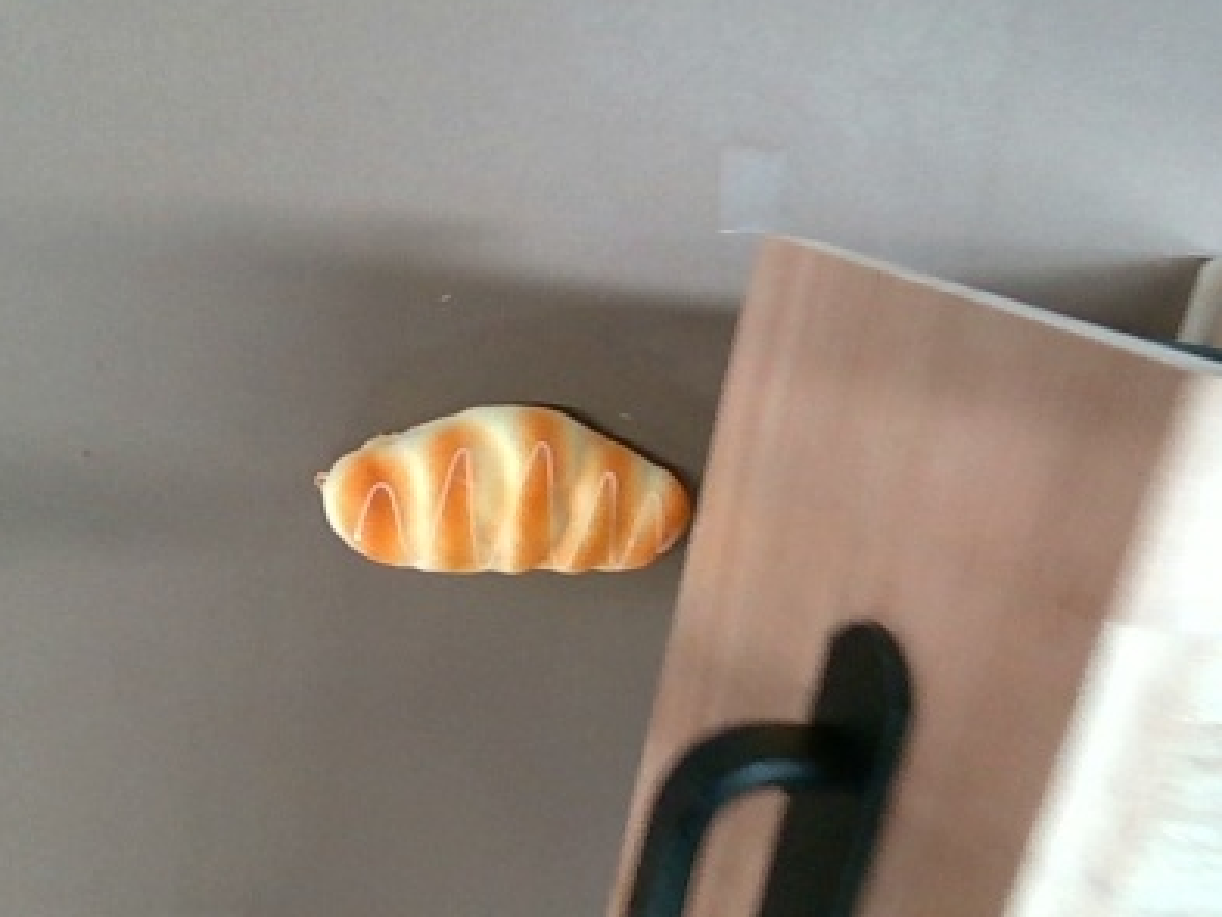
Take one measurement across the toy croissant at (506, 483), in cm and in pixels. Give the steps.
Real size ≈ 6.0 cm
Opposite edges: (506, 405), (506, 573)
Apparent size = 573 − 405 = 168 px
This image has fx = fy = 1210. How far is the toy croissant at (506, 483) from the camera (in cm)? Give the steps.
Distance = focal length × real size / apparent size = 1210 × 6.0 / 168 = 43.2 cm
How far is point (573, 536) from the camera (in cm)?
43.5
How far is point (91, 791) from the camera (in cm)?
46.2
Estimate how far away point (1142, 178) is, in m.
0.475
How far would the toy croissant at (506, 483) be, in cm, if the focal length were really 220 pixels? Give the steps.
Distance = focal length × real size / apparent size = 220 × 6.0 / 168 = 7.9 cm
